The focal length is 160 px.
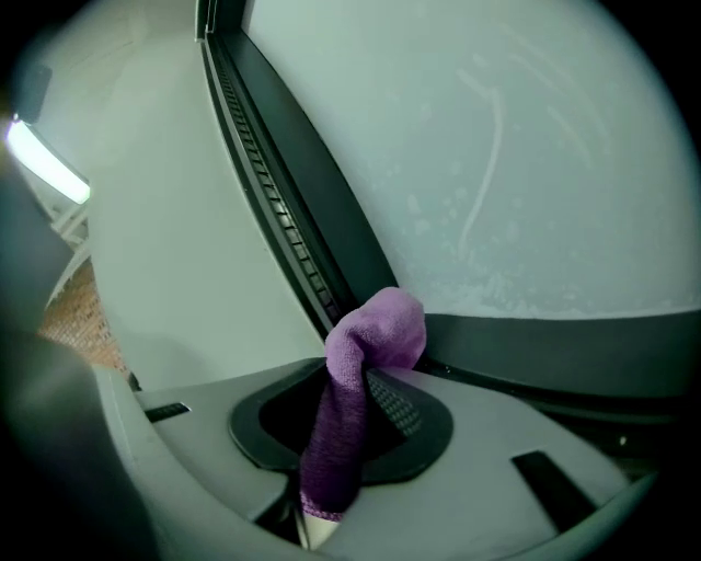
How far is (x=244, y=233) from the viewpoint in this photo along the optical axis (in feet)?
0.681

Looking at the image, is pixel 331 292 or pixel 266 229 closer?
pixel 331 292

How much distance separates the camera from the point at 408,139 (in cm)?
9.3

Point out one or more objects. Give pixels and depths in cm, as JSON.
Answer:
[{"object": "purple cloth", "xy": [370, 336], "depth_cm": 10.2}]

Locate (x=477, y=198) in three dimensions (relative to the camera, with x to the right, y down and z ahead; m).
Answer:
(0.077, -0.049, 0.081)

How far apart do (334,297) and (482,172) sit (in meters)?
0.150

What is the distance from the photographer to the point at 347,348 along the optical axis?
0.099m

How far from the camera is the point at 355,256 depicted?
16.6 centimetres

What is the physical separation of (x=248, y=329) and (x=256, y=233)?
5.47 inches

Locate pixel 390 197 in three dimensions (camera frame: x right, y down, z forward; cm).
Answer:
(3.4, -7.0, 13.3)

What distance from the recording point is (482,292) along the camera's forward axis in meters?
0.106

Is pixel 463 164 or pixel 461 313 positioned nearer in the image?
pixel 463 164

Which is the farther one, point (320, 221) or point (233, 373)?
point (233, 373)

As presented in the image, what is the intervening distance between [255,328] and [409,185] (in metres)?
0.256

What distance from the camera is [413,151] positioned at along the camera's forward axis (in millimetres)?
96

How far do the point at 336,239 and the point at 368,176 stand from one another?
0.218 ft

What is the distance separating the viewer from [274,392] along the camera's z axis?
0.199 ft

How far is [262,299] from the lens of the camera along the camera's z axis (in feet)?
0.721
